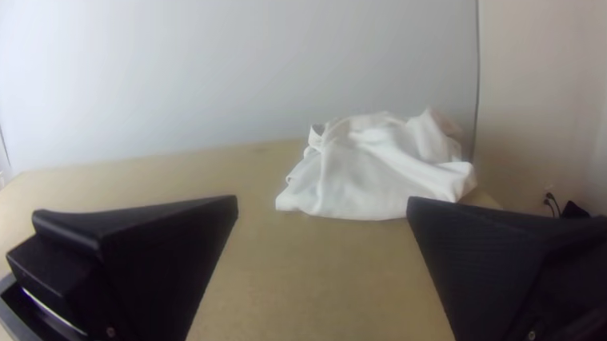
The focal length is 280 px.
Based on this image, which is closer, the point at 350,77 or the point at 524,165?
the point at 350,77

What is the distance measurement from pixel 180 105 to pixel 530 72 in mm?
1065

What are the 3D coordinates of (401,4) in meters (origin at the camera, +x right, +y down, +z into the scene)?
(0.235, -0.397, 0.542)

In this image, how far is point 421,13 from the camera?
553mm

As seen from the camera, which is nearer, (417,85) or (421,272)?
(421,272)

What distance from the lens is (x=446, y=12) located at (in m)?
0.550

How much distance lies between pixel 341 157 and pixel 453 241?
0.280 meters

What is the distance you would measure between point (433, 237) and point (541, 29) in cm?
99.2

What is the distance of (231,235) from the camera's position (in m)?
0.311

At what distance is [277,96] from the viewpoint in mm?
636

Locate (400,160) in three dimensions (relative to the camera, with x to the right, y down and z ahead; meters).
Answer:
(0.119, -0.011, 0.325)

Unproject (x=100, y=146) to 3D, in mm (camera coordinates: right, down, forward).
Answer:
(-619, -48, 666)

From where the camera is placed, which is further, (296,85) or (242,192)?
(296,85)

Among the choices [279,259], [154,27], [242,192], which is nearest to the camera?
[279,259]

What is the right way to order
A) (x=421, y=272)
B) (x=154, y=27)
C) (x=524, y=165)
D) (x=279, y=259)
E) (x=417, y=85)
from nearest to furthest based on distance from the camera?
(x=421, y=272) → (x=279, y=259) → (x=154, y=27) → (x=417, y=85) → (x=524, y=165)

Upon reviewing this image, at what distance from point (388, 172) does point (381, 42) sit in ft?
1.353

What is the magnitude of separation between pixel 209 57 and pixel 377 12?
41.5 centimetres

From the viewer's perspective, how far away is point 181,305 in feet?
0.232

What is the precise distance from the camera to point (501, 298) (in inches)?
1.97

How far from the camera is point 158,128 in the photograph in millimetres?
653

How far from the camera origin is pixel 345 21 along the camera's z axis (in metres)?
0.561

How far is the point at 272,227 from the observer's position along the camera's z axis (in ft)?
1.053

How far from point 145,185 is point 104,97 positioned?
1.266 ft
